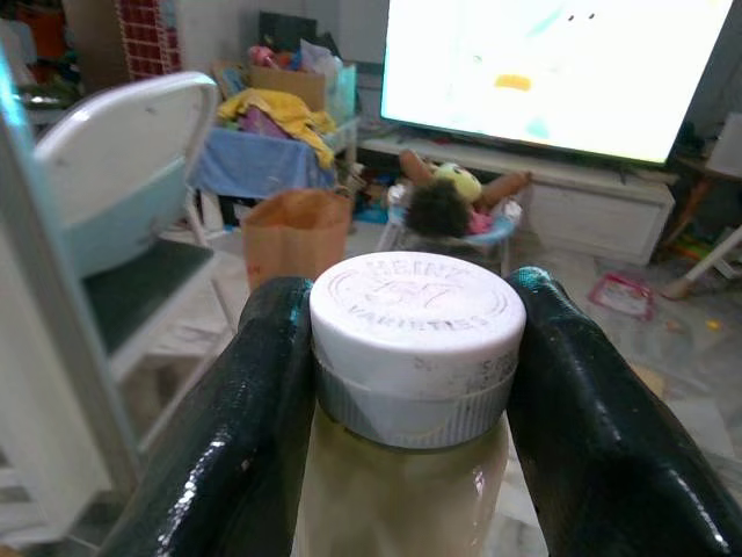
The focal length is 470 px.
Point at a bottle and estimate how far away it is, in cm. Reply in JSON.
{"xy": [419, 331], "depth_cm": 6.9}
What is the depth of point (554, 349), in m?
0.07
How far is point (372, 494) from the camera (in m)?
0.08
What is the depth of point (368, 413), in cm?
7.1
